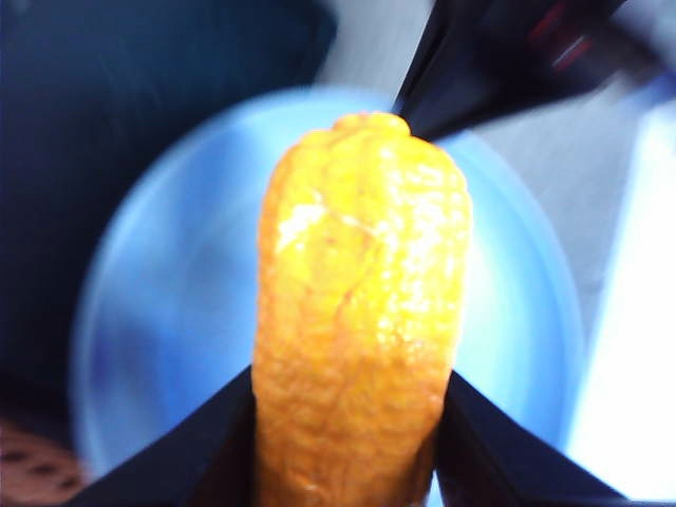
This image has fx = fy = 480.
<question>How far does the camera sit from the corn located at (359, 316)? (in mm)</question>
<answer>The camera is 81 millimeters from the corn located at (359, 316).</answer>
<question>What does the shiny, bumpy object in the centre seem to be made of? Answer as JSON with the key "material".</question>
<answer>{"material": "plastic"}</answer>
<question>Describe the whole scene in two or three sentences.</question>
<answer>A bright yellow-orange ear of corn, probably a toy, fills the middle of the view, with dark gripper fingers reaching in from the bottom edge. Behind it is a blurry, round, light blue dish on a greyish surface. Dark shapes are at the left and upper right, and a bright white area is at the right.</answer>
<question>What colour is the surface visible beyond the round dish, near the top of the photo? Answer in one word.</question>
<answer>Grey</answer>
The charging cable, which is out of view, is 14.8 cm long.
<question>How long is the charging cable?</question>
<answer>14.8 cm</answer>
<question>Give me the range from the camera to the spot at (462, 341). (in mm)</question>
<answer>Estimated at 260 millimeters.</answer>
